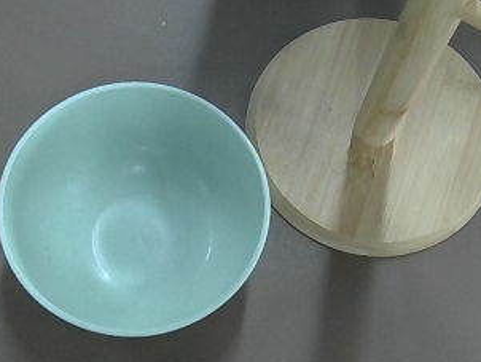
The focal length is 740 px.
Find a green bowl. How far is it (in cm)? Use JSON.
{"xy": [134, 200], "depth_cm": 41.4}
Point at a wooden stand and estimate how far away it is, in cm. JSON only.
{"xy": [371, 123], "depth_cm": 40.5}
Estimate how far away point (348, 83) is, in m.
0.439
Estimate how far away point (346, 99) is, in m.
0.436
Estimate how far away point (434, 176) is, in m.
0.425
